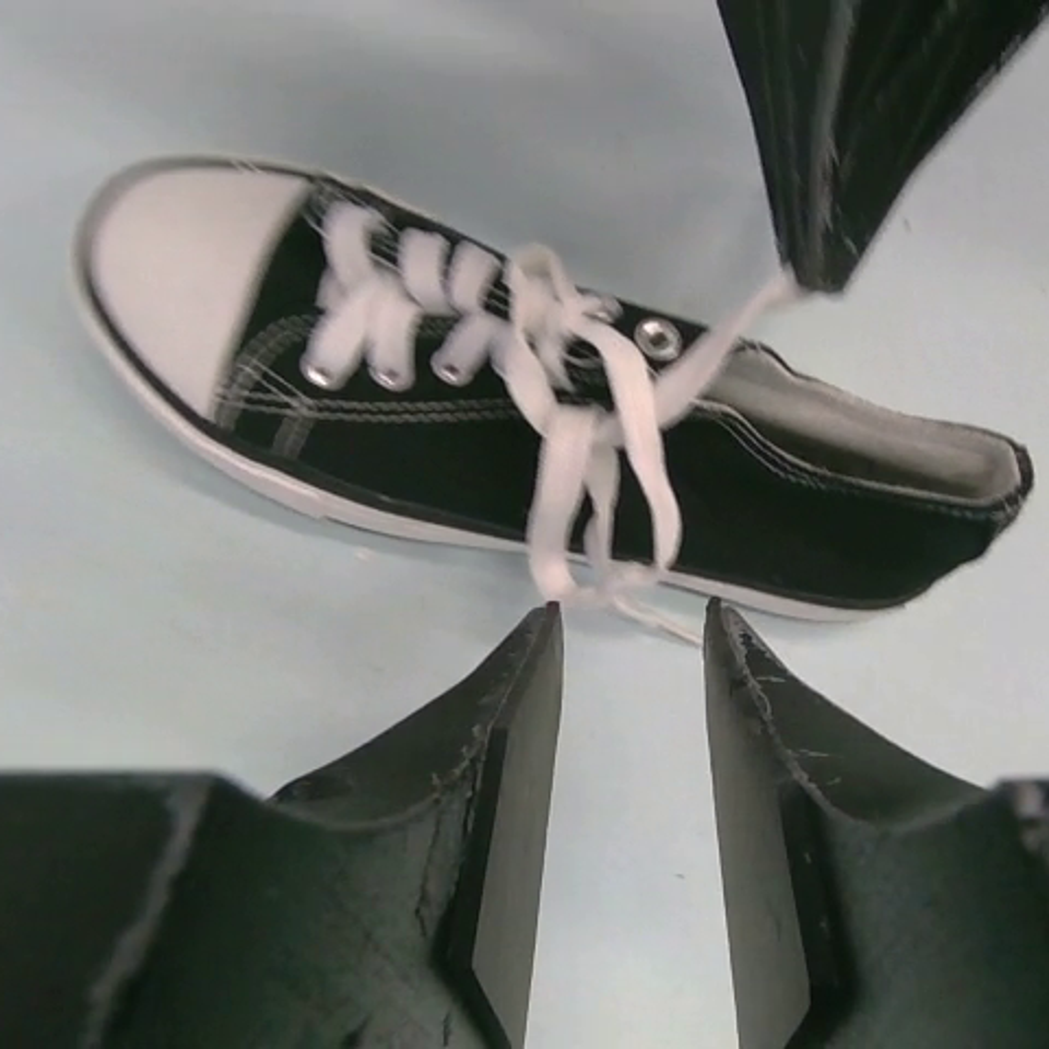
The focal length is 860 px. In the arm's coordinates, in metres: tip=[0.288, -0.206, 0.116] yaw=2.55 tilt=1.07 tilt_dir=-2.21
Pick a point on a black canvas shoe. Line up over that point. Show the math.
Black canvas shoe: pixel (398, 381)
Where the gripper would land: (604, 658)
Error right in the image ≈ -0.056 m
Error up in the image ≈ 0.069 m
Image right, in the arm's axes = (cos(yaw), sin(yaw)) = (cos(2.55), sin(2.55)) = (-0.830, 0.558)
Image up, in the arm's axes = (-sin(yaw), cos(yaw)) = (-0.558, -0.830)
Move = error right × image right + error up × image up = -0.056 × (-0.830, 0.558) + 0.069 × (-0.558, -0.830) = (0.008, -0.089) m
Goal = tip + move = (0.288, -0.206) + (0.008, -0.089) = (0.296, -0.295) m
Length of the move = √(0.008² + (-0.089)²) = 0.089 m
Lined up before the move (within 0.02 m)? 0.089 ≥ 0.02, so no
